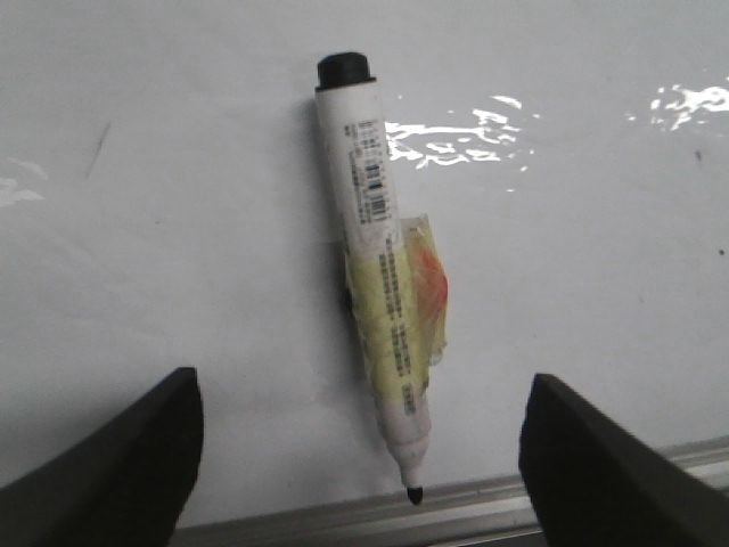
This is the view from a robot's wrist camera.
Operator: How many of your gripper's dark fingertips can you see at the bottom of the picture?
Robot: You can see two dark fingertips.
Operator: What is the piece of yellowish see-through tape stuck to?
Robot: The tape is stuck to the white marker.
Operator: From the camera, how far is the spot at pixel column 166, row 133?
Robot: ~157 mm
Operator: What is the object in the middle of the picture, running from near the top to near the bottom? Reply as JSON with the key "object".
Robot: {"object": "marker pen"}
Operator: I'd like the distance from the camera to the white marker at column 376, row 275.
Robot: ~147 mm
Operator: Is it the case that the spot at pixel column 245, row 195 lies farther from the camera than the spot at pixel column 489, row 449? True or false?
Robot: false
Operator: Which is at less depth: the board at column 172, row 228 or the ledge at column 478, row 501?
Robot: the board
